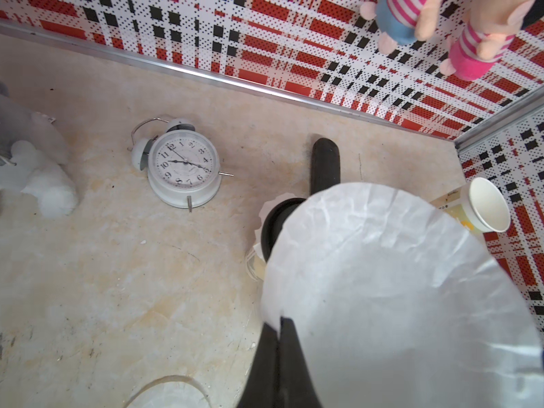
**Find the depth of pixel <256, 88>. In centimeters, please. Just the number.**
53.3

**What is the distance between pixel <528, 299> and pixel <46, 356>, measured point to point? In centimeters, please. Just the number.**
94.9

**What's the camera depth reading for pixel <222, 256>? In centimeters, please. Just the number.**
38.0

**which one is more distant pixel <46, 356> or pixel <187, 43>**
pixel <187, 43>

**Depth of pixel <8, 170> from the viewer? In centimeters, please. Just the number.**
25.4

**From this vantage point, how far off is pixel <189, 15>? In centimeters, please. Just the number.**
42.1

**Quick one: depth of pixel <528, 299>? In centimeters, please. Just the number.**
55.6

